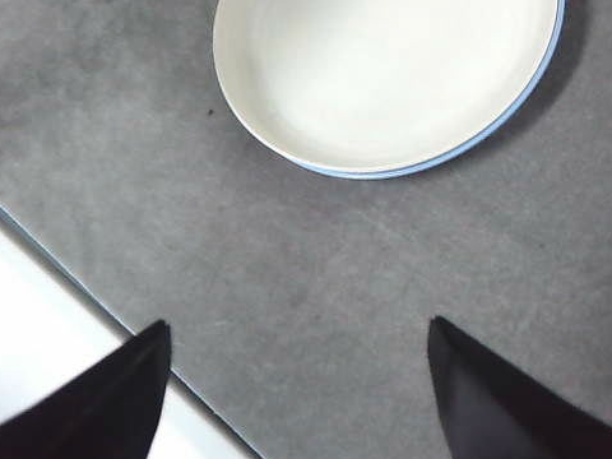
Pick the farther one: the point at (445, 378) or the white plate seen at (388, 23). the white plate seen at (388, 23)
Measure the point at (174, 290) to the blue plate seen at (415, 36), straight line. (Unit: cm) roughly 22 cm
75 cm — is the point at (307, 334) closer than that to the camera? yes
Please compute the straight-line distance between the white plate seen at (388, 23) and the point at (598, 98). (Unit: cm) roughly 13 cm
